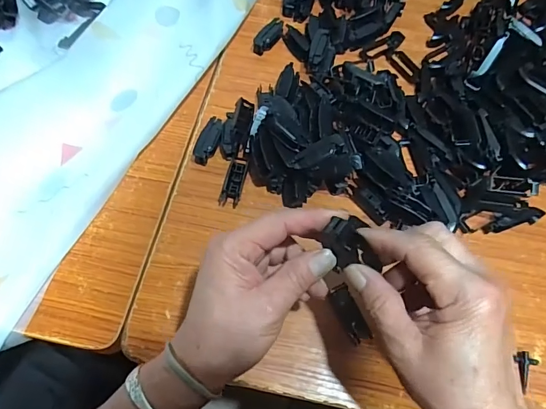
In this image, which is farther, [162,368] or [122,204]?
[122,204]

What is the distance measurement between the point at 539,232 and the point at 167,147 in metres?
0.367

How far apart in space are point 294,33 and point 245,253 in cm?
31.8

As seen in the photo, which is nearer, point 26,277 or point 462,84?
point 26,277

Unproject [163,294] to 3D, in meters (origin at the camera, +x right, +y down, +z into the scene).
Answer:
(-0.093, 0.077, 0.350)

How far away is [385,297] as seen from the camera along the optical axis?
25.0cm

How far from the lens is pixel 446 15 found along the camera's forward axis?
1.630ft

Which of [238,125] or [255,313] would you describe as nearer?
[255,313]

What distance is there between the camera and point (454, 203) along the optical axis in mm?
375

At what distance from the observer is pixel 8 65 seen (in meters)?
0.436

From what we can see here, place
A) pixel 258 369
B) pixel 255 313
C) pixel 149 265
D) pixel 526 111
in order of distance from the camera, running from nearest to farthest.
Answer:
pixel 255 313 < pixel 258 369 < pixel 149 265 < pixel 526 111

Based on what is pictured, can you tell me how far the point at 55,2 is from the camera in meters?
0.478

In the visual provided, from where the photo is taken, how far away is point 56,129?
1.326 feet

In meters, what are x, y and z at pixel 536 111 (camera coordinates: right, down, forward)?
(0.255, -0.091, 0.396)

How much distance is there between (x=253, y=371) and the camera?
0.322m

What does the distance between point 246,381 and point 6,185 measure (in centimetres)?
28.2

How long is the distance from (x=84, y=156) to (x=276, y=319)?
0.261 metres

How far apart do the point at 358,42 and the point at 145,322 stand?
375 millimetres

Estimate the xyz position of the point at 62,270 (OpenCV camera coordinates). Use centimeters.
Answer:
(-18.3, 5.8, 35.6)

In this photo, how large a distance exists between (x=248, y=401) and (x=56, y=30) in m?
0.727

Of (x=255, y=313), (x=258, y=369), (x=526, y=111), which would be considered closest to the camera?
(x=255, y=313)

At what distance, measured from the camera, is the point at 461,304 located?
21.8 centimetres

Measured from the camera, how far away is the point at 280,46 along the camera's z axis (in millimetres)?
479
